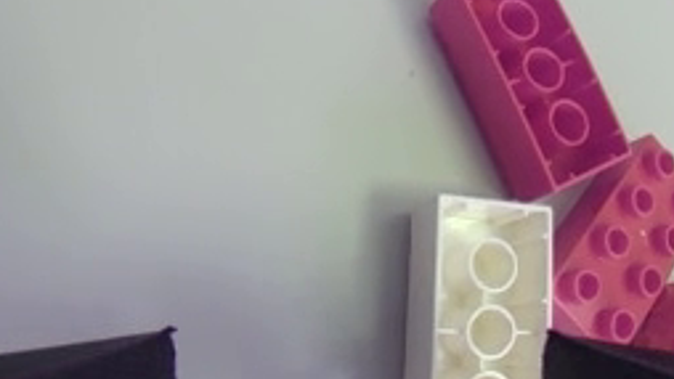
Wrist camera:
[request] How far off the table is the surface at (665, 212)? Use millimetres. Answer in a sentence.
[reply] It's 19 mm up.
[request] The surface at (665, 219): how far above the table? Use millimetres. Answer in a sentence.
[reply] Its height is 19 mm.
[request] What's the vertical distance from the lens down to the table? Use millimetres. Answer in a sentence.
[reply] The camera is at 149 mm.
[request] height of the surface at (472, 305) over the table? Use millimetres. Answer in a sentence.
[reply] Its height is 16 mm.
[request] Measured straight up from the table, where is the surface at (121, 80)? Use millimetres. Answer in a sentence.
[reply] It's 0 mm up.
